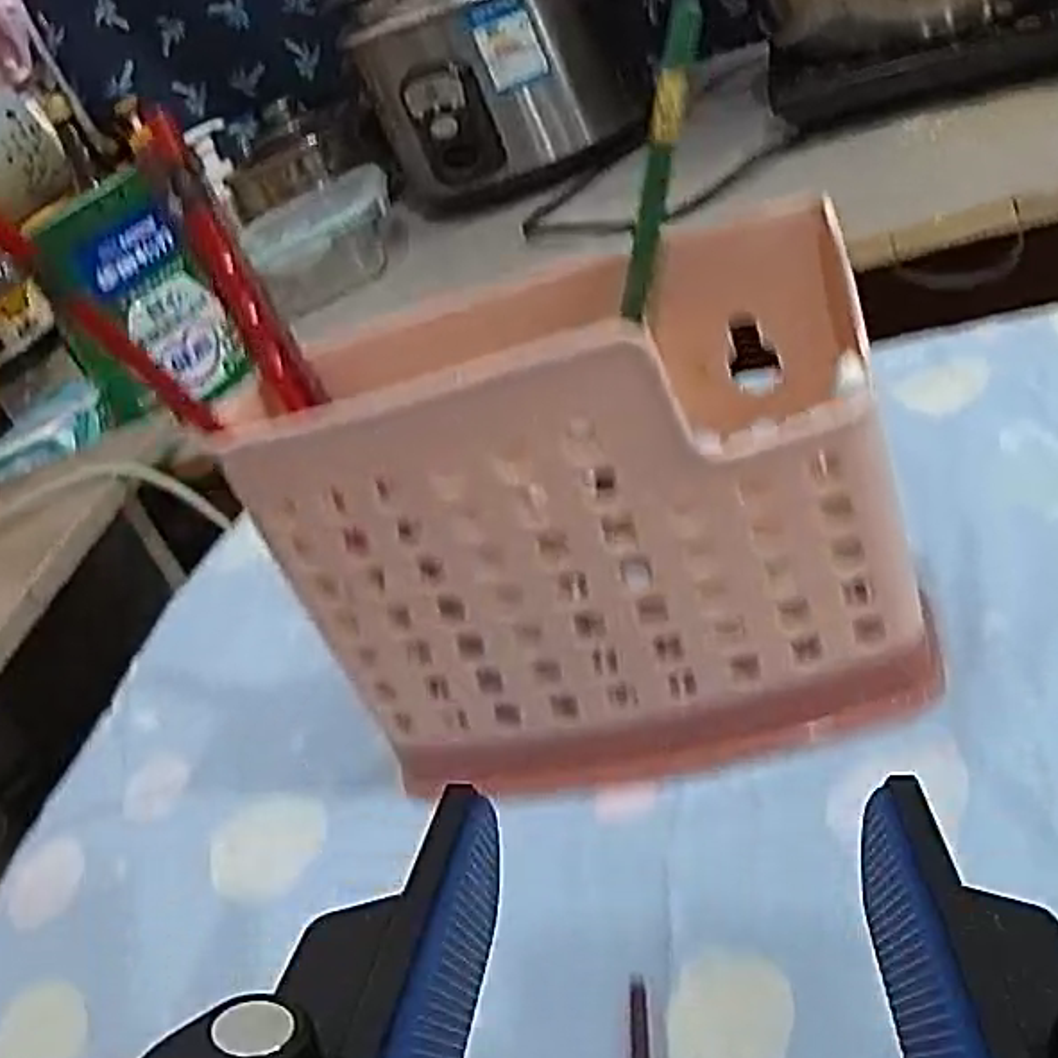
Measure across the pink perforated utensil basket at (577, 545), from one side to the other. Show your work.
True size ≈ 15.8 cm
Edges: (515, 282), (641, 778)
Apparent size = √((641 - 515)² + (778 - 282)²) = 512 px
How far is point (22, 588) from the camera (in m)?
0.554
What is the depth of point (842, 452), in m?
0.288
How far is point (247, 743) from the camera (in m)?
0.421
